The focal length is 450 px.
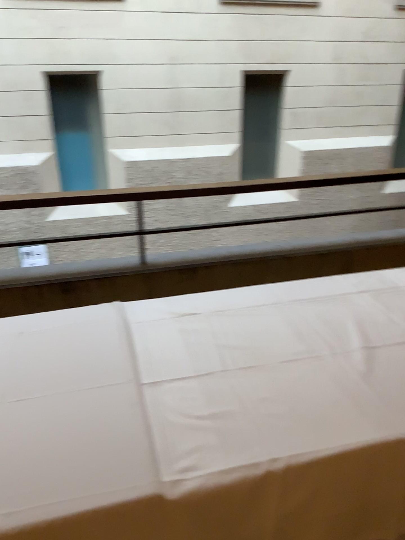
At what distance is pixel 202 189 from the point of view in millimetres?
2547

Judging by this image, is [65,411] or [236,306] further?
[236,306]

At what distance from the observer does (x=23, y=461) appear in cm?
98

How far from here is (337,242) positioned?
294cm

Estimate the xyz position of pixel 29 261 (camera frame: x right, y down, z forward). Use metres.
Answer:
(-0.93, -0.01, 2.42)

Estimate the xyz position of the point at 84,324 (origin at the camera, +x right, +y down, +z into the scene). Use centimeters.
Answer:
(-40, 21, 151)

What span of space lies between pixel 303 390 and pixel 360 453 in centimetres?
21

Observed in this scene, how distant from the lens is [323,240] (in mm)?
2939

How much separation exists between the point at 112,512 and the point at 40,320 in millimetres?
819

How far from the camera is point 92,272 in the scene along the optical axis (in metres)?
2.51

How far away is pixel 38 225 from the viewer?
2.37 meters

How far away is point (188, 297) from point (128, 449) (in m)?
0.75

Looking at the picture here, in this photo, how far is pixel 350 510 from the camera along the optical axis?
3.62ft

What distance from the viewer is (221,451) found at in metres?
1.00

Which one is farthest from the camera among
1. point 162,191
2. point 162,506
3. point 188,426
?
point 162,191

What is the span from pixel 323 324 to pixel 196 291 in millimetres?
1140

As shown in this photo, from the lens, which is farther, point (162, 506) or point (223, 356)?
point (223, 356)

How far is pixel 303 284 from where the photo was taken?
1.76 m

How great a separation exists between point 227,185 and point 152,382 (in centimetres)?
161

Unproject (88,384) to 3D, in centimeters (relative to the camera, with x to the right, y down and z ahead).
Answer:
(-31, 33, 122)

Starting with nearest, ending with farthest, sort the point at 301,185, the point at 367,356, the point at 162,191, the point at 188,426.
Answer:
the point at 188,426, the point at 367,356, the point at 162,191, the point at 301,185

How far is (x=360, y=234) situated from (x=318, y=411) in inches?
81.9

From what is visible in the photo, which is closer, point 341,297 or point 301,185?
point 341,297
